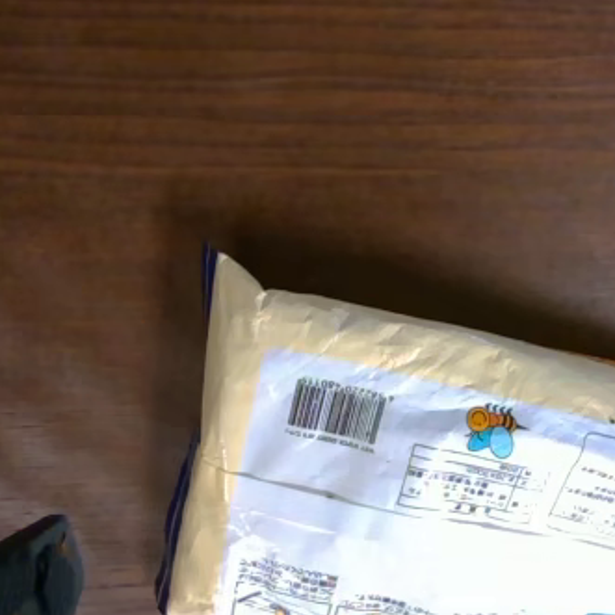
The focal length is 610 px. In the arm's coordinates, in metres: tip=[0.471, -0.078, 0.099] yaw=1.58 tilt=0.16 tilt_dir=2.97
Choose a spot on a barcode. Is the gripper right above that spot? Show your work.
Barcode: at (339, 411)
Going straight down, the gripper lands at: (371, 379)
Offset right in the picture ≈ -0.009 m
Offset up in the picture ≈ -0.009 m
Picture right, in the arm's axes = (cos(yaw), sin(yaw)) = (cos(1.58), sin(1.58)) = (-0.009, 1.000)
Picture up, in the arm's axes = (-sin(yaw), cos(yaw)) = (-1.000, -0.009)
Move = offset right × picture right + offset up × picture up = -0.009 × (-0.009, 1.000) + (-0.009) × (-1.000, -0.009) = (0.009, -0.009) m
New position = tip + move = (0.471, -0.078) + (0.009, -0.009) = (0.480, -0.087) m
Length of the move = √(0.009² + (-0.009)²) = 0.013 m
Lined up (within 0.02 m)? 0.013 < 0.02, so yes
